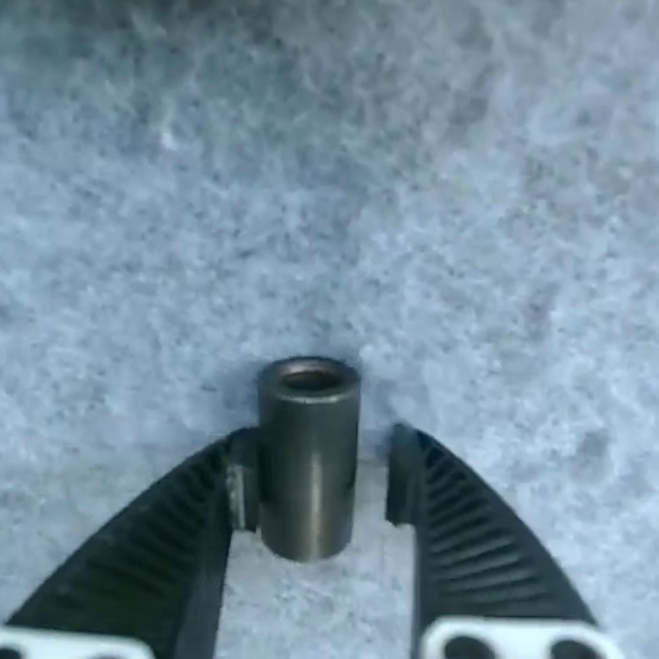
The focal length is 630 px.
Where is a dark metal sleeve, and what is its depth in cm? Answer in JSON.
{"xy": [309, 395], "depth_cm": 10.4}
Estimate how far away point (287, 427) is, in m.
0.11
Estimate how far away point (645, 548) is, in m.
0.13
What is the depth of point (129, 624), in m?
0.08
